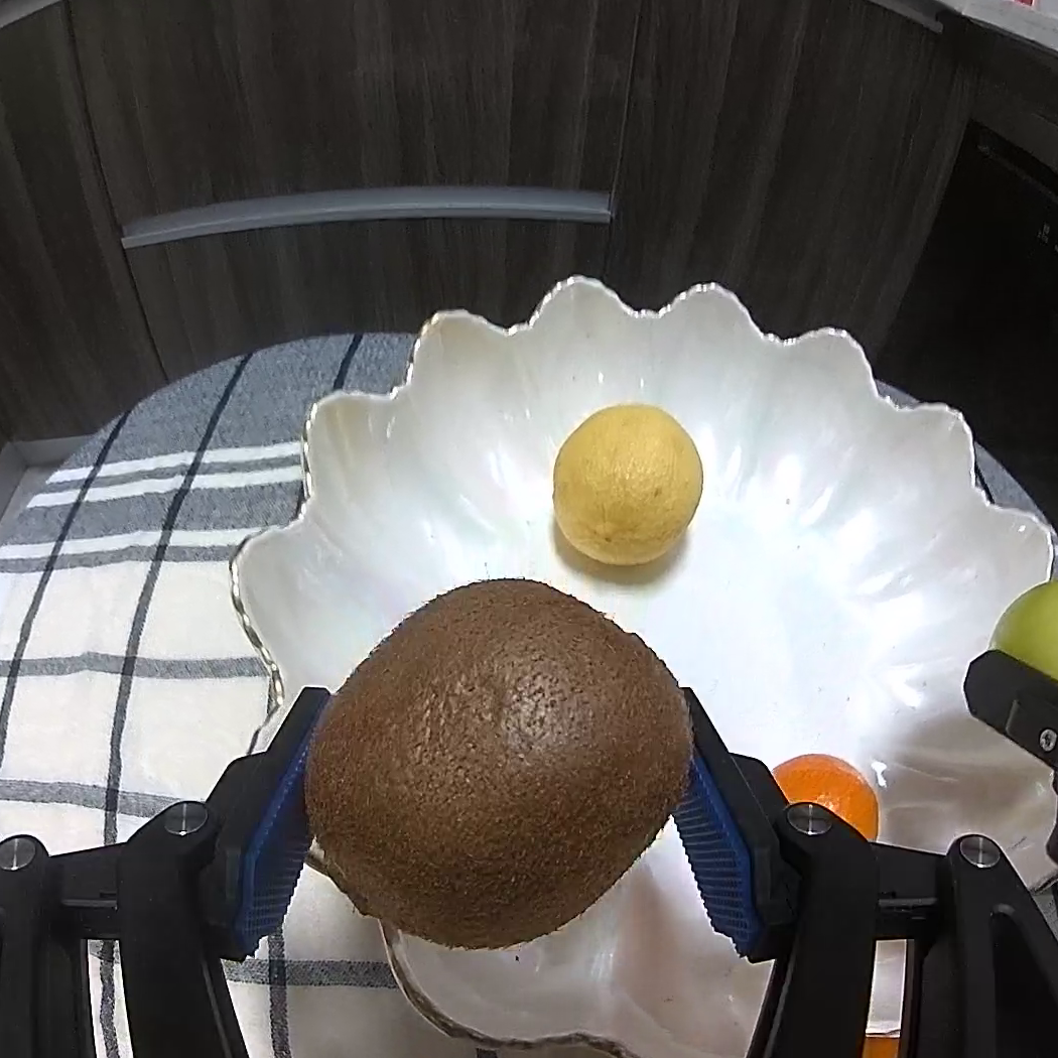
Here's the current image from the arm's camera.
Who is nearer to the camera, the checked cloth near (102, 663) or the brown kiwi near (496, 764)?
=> Between the checked cloth near (102, 663) and the brown kiwi near (496, 764), the one that comes first in depth is the brown kiwi.
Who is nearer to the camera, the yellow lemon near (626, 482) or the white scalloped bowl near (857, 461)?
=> Between the yellow lemon near (626, 482) and the white scalloped bowl near (857, 461), the one that comes first in depth is the yellow lemon.
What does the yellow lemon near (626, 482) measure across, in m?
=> A gripper closing on the yellow lemon near (626, 482) needs an opening of about 0.052 meters.
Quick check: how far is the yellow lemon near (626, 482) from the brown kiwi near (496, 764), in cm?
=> The vector from the yellow lemon near (626, 482) to the brown kiwi near (496, 764) has a length of 13.9 centimeters.
